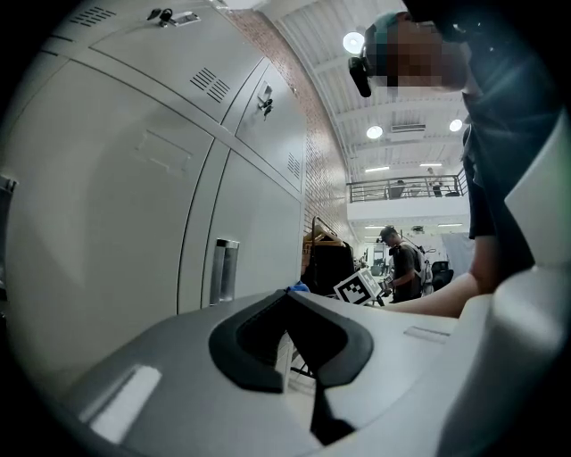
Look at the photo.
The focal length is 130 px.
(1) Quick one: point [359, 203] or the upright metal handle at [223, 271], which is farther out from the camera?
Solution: Point [359, 203].
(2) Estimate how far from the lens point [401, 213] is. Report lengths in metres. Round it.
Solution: Approx. 3.51 m.
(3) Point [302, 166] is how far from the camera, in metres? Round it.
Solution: Approx. 0.44 m.
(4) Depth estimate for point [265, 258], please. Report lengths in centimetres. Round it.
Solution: Approx. 26 cm.
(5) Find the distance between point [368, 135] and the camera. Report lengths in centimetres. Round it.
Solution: Approx. 354 cm.
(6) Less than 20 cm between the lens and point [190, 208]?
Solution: Yes.
